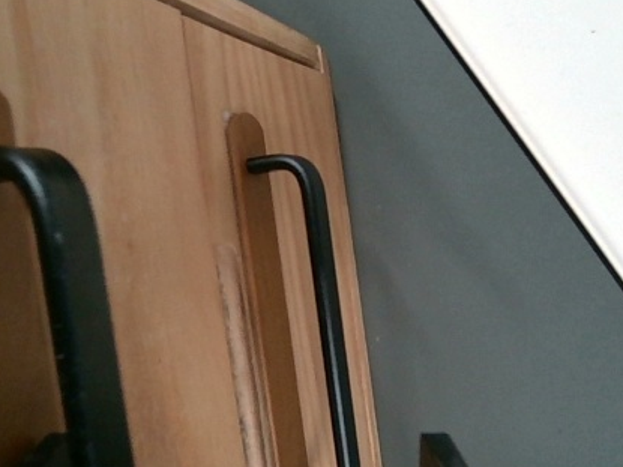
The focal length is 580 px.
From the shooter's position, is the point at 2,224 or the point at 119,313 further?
the point at 119,313

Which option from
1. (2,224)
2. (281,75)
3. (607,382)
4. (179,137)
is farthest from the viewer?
(607,382)

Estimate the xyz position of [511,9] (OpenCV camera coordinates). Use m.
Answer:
(0.113, -0.127, 0.335)

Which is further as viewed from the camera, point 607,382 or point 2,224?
point 607,382

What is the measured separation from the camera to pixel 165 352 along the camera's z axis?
19.8 centimetres

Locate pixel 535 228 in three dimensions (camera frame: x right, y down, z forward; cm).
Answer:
(12.9, -0.3, 34.3)

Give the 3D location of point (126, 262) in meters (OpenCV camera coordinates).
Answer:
(-0.060, 0.009, 0.185)

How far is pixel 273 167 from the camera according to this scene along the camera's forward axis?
264 mm

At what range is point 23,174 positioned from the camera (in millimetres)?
121

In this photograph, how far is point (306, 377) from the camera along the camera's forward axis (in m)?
0.295

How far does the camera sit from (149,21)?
21.0 cm

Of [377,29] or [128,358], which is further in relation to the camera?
[377,29]

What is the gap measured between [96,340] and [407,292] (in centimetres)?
27.7

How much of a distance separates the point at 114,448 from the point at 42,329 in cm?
4.0

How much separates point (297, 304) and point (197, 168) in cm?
10.0

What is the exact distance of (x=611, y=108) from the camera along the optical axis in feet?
1.052

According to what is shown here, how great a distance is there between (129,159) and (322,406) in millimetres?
177

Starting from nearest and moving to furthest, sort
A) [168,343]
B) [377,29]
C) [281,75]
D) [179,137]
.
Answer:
1. [168,343]
2. [179,137]
3. [281,75]
4. [377,29]

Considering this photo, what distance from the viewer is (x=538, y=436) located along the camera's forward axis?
0.354 metres

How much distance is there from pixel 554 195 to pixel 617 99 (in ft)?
0.195

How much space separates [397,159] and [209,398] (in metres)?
0.210

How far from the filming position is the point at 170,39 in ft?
0.727

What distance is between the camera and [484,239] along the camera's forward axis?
355 millimetres
